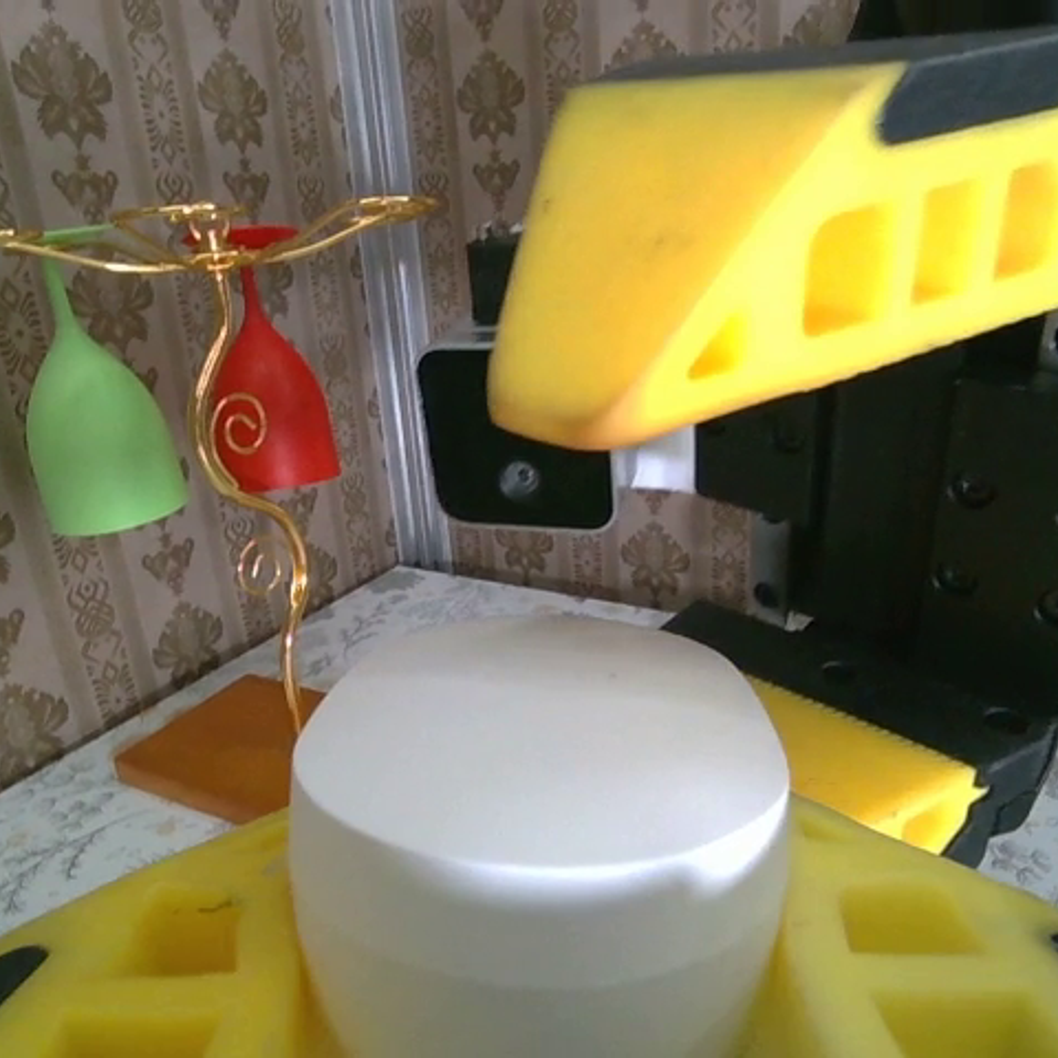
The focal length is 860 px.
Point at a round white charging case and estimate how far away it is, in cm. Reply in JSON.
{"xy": [538, 838], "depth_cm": 5.4}
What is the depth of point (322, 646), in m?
0.721
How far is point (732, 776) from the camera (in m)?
0.061
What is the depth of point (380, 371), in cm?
84.8
